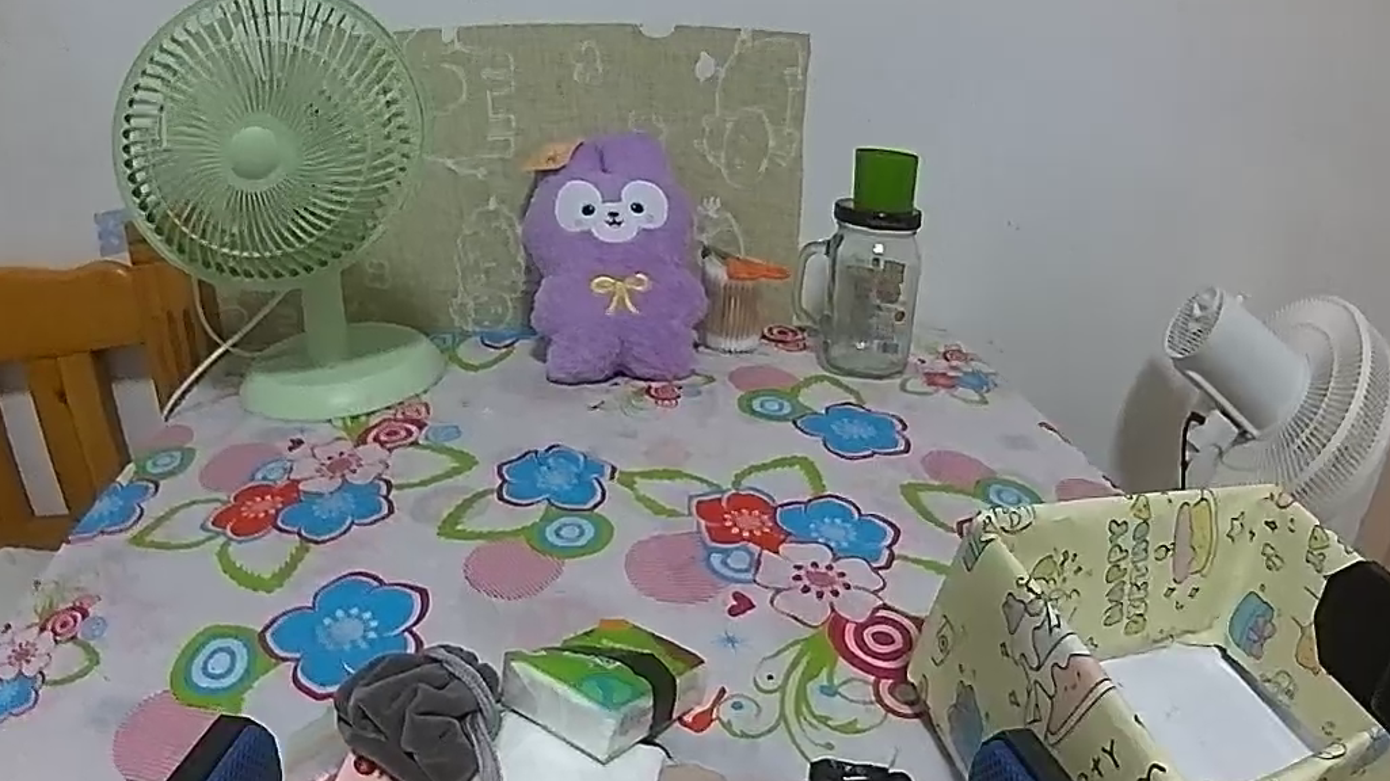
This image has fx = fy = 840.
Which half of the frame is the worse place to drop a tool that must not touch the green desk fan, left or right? Left
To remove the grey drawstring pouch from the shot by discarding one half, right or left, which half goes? Left
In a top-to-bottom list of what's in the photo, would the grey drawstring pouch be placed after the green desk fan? Yes
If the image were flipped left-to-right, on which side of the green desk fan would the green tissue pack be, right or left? Left
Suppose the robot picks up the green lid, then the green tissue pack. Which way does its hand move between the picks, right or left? Left
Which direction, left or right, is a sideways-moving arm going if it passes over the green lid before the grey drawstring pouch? Left
